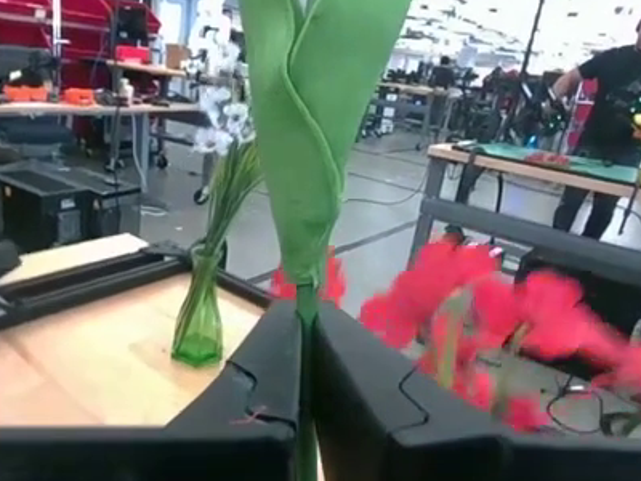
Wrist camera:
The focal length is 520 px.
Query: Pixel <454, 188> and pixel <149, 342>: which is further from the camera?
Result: pixel <454, 188>
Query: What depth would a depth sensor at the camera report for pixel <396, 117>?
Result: approx. 4.90 m
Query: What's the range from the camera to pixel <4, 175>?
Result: approx. 2.23 m
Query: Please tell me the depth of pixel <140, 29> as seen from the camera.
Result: approx. 4.41 m
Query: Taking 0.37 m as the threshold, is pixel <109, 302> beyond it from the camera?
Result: yes
